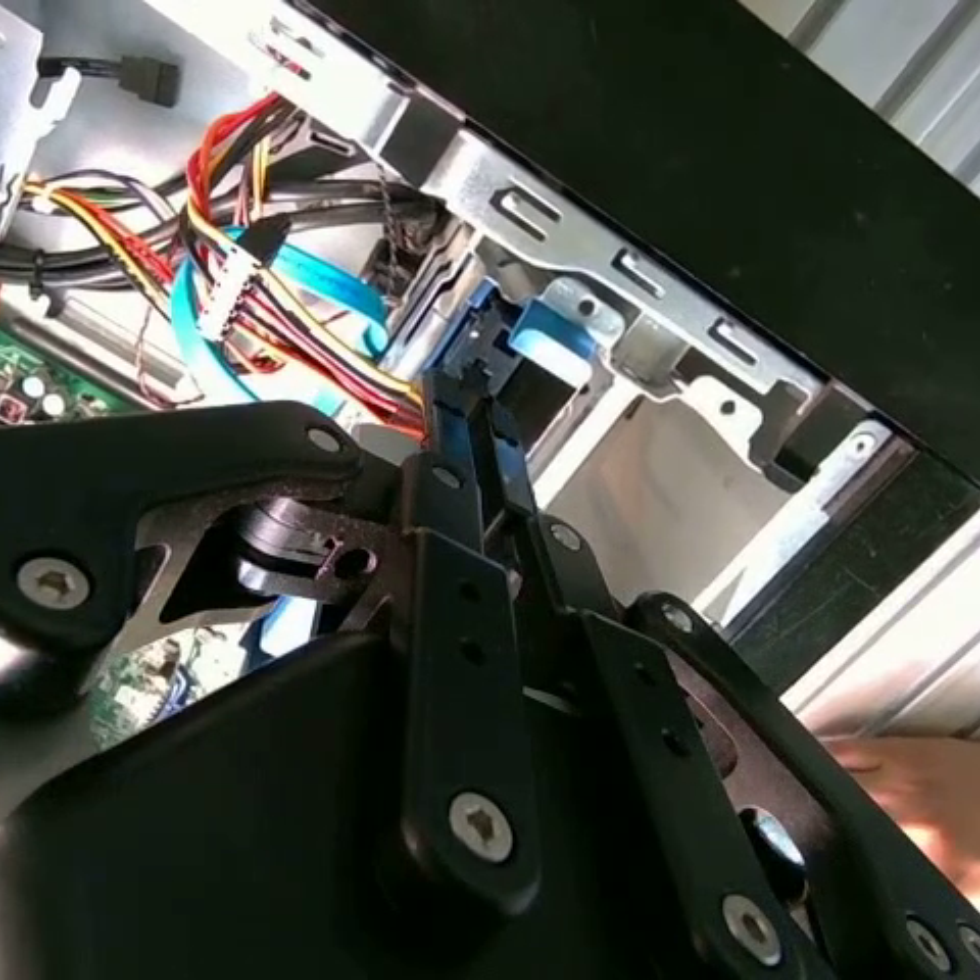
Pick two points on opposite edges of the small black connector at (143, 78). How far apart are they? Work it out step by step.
Physical size: about 2.1 cm
Opposite edges: (118, 71), (179, 88)
Apparent size = sqrt((179 - 118)^2 + (88 - 71)^2) = 63 px
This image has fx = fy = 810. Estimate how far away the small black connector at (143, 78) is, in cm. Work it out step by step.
Depth = focal length * physical size / apparent size = 810 * 2.1 / 63 = 27.0 cm
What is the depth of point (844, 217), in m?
0.131
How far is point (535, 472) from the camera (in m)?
0.175
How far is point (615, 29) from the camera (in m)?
0.121
